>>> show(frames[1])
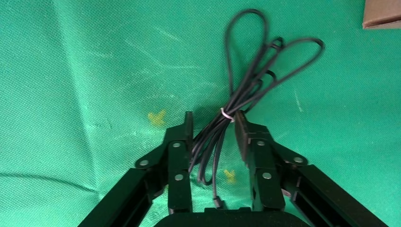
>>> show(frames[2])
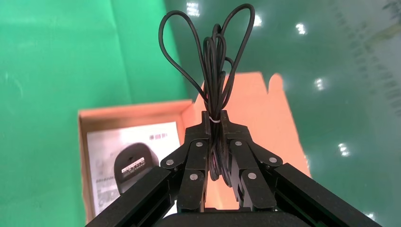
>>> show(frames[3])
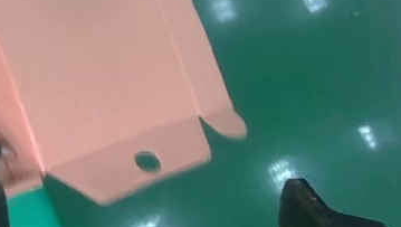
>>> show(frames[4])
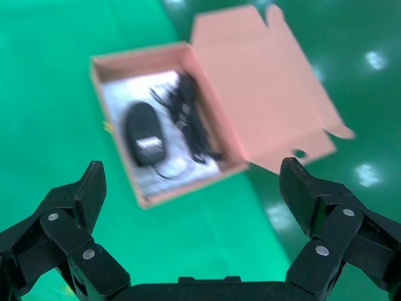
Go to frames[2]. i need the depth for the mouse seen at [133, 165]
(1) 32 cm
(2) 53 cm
1
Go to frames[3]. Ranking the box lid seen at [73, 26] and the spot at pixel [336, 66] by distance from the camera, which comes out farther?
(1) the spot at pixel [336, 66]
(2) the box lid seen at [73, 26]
1
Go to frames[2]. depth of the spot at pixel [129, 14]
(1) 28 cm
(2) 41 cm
2
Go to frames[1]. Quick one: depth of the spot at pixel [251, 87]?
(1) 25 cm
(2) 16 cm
2
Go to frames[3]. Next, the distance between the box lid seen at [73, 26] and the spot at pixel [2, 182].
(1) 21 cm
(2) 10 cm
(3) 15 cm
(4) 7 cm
3
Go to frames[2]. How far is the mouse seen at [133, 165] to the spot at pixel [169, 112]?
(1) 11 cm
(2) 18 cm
1
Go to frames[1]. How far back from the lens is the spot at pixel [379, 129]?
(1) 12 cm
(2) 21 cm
2
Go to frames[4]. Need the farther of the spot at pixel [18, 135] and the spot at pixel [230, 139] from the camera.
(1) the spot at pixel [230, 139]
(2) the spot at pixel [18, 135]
1
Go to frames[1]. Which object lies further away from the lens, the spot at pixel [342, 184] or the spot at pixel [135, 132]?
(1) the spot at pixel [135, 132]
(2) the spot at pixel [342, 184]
2
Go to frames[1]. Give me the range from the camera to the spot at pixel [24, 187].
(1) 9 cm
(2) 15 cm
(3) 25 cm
2
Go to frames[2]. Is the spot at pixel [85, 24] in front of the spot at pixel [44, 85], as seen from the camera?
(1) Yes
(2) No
2
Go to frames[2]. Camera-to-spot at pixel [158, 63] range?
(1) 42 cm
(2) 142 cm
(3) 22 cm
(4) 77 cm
1
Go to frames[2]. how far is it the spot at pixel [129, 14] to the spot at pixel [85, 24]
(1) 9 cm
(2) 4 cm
1
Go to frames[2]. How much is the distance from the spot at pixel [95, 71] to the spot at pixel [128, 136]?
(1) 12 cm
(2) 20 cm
1
